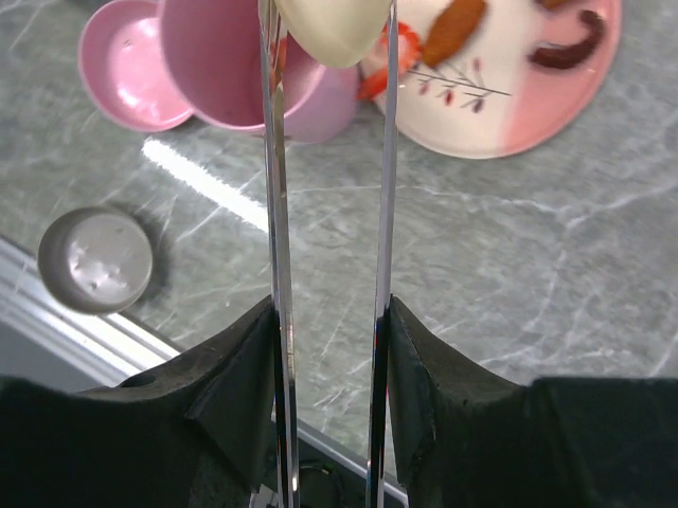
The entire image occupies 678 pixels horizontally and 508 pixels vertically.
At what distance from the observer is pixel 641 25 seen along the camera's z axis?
0.340 meters

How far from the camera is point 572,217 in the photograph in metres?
0.376

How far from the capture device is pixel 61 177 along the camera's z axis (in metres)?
0.436

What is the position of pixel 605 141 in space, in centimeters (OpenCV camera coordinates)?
(22.6, -9.7, 36.0)

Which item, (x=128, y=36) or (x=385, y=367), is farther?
(x=128, y=36)

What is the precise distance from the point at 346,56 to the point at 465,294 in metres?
0.311

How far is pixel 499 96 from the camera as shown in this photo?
35.7 centimetres

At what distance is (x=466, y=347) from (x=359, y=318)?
0.361ft

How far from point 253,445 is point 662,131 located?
1.360 feet

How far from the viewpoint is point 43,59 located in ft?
1.359

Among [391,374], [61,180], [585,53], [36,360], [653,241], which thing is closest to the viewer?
[391,374]

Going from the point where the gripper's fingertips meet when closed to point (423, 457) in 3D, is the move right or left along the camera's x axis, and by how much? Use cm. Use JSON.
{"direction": "right", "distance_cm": 1.7}

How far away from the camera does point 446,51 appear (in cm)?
34.5

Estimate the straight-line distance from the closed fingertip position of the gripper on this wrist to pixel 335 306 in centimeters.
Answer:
27.6

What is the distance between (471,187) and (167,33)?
0.886ft

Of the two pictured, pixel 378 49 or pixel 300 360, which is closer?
pixel 378 49

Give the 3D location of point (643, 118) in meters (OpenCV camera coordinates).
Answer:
(0.254, -0.115, 0.353)

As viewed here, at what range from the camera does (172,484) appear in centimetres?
6.2

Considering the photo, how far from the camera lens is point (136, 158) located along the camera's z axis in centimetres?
42.1

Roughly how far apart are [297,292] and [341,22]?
12.73 inches

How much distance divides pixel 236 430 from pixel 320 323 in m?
0.345

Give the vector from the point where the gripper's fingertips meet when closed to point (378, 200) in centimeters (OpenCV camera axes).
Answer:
(3.5, -6.7, 24.7)

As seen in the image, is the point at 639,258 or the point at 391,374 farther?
the point at 639,258

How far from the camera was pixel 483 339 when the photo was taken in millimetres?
409

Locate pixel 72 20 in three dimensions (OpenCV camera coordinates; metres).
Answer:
(-0.268, -0.226, 0.402)

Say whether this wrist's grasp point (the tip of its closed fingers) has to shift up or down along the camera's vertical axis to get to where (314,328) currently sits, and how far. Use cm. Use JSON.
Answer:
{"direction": "down", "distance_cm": 6.1}

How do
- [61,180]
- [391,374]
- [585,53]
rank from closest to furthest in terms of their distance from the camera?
1. [391,374]
2. [585,53]
3. [61,180]
